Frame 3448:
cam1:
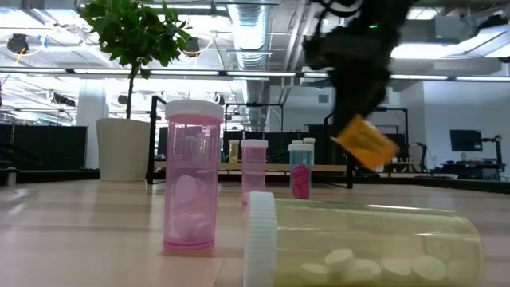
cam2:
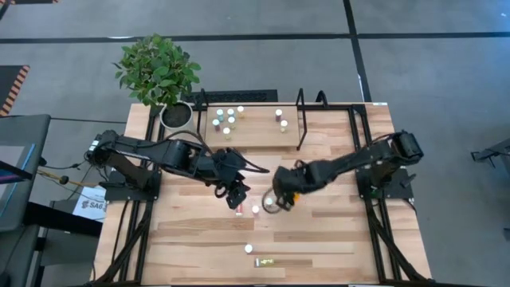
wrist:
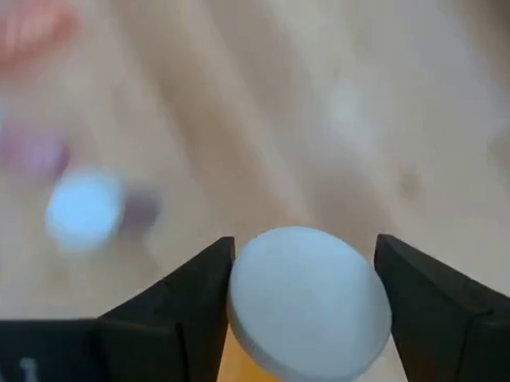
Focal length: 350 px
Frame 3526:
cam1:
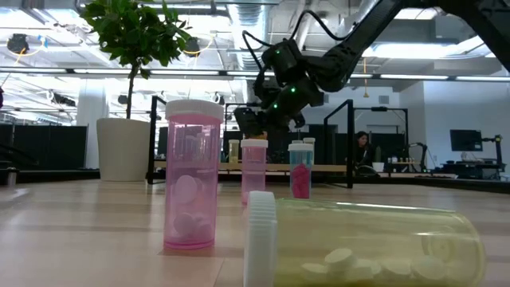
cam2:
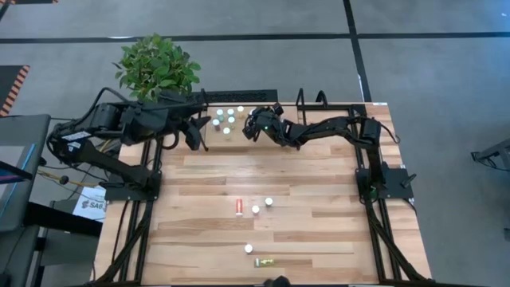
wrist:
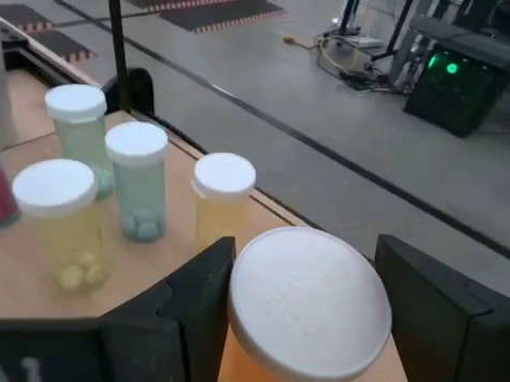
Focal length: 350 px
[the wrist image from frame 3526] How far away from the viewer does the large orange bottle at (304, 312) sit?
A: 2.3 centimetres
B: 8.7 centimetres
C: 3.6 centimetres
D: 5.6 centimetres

B

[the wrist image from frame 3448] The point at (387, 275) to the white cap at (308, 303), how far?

2.3 centimetres

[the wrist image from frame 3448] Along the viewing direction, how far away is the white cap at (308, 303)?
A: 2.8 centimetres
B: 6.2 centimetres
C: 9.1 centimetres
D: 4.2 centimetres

C

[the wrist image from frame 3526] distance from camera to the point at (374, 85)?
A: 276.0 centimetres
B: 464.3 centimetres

A

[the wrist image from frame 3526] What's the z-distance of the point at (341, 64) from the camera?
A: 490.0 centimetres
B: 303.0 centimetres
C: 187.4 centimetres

B

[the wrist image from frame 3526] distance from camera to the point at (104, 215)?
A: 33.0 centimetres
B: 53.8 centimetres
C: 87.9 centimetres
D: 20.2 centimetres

D

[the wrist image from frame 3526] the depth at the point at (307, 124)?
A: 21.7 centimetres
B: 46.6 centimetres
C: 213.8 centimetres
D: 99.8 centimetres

C

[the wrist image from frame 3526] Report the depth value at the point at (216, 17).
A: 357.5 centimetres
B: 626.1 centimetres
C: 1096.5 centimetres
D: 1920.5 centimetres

A

